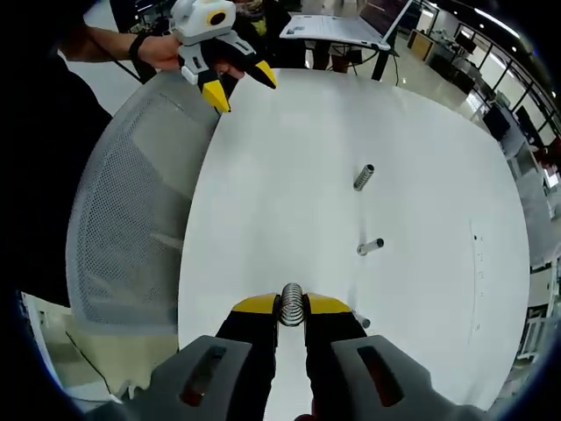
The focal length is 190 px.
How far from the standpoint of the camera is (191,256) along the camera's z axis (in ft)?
0.823

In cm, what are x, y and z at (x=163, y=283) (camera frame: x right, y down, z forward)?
(-20.0, 11.1, 23.4)

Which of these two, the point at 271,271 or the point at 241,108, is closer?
the point at 271,271

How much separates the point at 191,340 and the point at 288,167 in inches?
12.65

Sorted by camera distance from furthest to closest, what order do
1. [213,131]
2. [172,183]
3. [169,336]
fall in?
[213,131] > [172,183] > [169,336]

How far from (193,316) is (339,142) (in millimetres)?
386

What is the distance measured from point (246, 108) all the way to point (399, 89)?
0.486 meters

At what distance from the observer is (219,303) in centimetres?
22.8

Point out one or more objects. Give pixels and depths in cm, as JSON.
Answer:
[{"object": "held spring", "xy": [291, 301], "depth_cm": 11.1}]

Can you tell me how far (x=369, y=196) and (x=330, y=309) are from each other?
0.786 ft

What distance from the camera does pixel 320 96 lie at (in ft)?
1.225

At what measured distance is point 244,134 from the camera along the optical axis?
1.075 feet

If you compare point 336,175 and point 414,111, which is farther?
point 414,111

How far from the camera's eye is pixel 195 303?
8.95 inches

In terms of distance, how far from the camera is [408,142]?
33.2 centimetres

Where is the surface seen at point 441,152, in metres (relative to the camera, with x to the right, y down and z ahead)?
(0.386, -0.157, 0.330)

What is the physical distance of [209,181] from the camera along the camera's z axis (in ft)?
0.964

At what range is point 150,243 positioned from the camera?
0.820 feet
